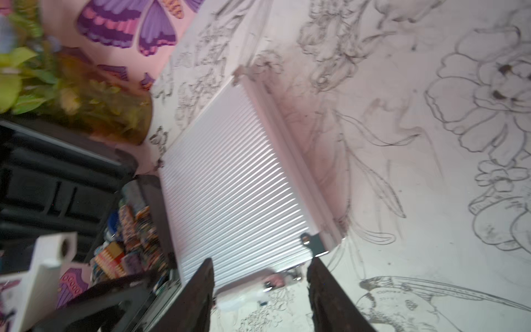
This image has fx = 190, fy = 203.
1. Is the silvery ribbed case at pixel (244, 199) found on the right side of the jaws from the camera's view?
no
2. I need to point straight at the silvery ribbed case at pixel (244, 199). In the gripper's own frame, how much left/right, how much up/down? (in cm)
left by 2 cm / down by 3 cm
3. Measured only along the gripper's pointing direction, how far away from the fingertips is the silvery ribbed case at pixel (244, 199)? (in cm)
~10 cm
